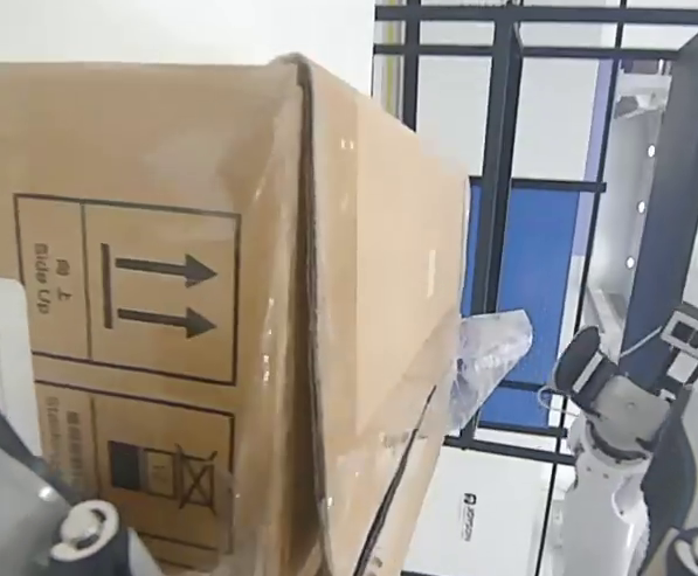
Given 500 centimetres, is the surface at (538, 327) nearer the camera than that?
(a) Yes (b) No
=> a
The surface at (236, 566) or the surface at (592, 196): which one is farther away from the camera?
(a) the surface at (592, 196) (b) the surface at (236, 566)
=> a
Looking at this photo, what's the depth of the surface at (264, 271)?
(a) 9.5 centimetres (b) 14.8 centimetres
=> a
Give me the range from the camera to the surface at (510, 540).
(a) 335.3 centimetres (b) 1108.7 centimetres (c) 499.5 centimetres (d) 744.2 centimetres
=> a
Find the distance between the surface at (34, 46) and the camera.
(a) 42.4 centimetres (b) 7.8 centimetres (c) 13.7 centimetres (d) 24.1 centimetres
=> d
